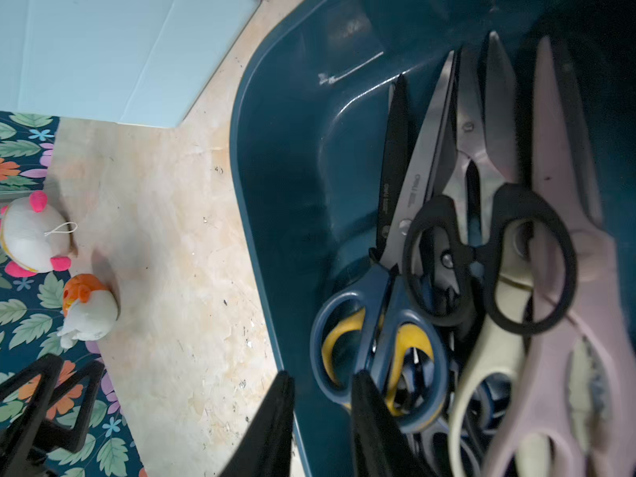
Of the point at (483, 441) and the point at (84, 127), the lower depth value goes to the point at (483, 441).
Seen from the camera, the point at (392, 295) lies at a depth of 13.1 cm.
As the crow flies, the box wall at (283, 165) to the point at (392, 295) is 8.7 cm.
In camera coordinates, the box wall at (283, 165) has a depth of 15.0 cm.
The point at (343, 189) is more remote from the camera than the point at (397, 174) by 2.9 cm.
